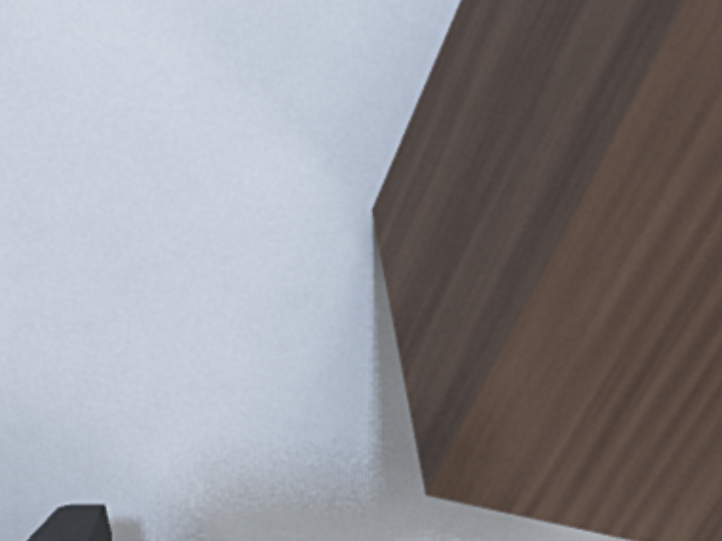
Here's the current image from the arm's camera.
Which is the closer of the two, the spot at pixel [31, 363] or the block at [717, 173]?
block at [717, 173]
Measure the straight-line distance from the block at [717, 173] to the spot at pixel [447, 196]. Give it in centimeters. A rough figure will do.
3
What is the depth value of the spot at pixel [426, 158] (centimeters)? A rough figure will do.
11
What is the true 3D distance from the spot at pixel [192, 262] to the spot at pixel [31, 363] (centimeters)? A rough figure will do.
3
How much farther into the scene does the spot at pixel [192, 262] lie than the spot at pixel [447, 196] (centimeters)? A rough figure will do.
3
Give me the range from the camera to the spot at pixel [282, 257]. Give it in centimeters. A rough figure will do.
13
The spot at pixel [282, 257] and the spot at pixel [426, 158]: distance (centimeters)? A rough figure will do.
3
